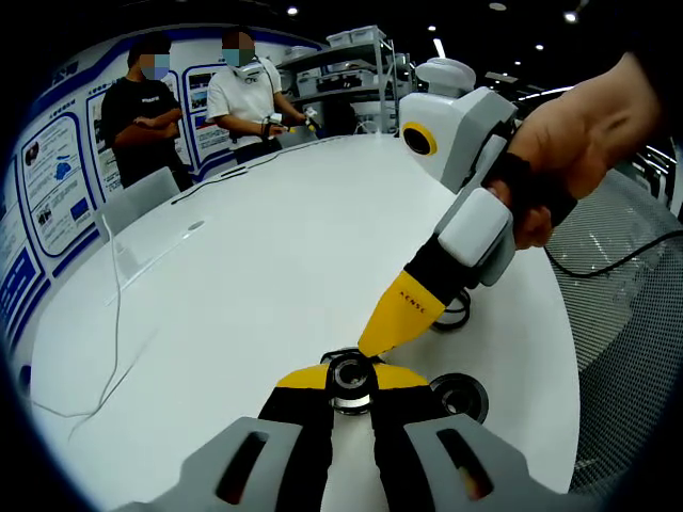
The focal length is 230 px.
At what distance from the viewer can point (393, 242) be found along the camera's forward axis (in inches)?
10.32

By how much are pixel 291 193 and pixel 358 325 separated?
1.200ft

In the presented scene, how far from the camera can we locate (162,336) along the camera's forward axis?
168mm

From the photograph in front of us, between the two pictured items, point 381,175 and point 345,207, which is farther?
point 381,175

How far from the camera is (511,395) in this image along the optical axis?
10.2 centimetres

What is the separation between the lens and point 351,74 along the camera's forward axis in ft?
5.888

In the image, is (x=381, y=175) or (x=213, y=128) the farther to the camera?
(x=213, y=128)

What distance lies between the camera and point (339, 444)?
0.100m

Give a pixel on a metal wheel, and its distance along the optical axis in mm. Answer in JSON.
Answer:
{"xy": [351, 369], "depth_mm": 127}

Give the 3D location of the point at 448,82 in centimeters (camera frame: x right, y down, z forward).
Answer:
(6.2, -10.9, 9.5)

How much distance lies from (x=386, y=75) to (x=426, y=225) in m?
2.946

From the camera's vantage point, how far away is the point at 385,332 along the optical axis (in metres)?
0.100

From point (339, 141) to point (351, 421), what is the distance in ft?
4.402

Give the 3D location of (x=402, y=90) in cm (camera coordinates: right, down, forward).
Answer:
(83.6, -255.8, 258.7)

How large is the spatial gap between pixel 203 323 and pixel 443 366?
213mm

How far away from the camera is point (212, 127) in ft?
5.639

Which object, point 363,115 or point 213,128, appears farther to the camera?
point 363,115

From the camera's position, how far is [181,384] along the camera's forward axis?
128 mm
